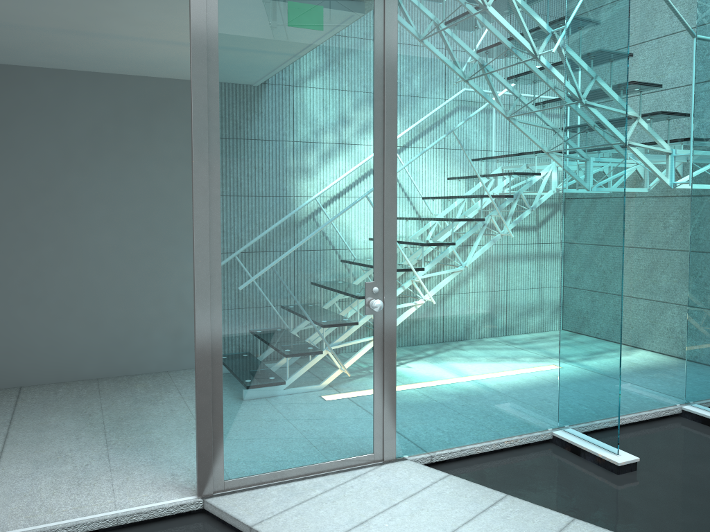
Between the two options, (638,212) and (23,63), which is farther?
(23,63)

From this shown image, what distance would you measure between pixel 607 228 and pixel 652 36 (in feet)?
3.95

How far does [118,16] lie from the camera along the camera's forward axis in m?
2.82

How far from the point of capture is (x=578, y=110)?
295 centimetres

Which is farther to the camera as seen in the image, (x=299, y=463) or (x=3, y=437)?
(x=3, y=437)

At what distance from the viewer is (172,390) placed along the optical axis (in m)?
3.79

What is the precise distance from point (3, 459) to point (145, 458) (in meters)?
0.63

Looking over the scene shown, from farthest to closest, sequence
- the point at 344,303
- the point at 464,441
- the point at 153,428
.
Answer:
the point at 153,428
the point at 464,441
the point at 344,303

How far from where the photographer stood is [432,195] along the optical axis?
2.75m

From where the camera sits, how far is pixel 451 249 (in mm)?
2806

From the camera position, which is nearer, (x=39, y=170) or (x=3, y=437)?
(x=3, y=437)

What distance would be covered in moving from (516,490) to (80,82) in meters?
3.47

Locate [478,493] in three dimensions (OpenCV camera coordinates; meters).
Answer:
(0.49, 0.98, 2.41)

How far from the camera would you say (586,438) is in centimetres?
296

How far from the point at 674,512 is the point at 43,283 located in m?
3.64

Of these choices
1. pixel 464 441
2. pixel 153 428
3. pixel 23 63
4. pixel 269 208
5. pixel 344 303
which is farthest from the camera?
pixel 23 63

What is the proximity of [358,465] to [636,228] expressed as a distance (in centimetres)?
192

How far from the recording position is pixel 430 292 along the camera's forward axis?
2.77 metres

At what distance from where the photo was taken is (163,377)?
409 centimetres

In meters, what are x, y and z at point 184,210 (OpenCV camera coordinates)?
(-1.18, -0.24, 4.23)

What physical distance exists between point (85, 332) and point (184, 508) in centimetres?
206

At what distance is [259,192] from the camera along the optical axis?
7.95 ft

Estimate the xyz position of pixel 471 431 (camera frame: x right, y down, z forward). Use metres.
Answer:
(0.55, 0.89, 2.91)
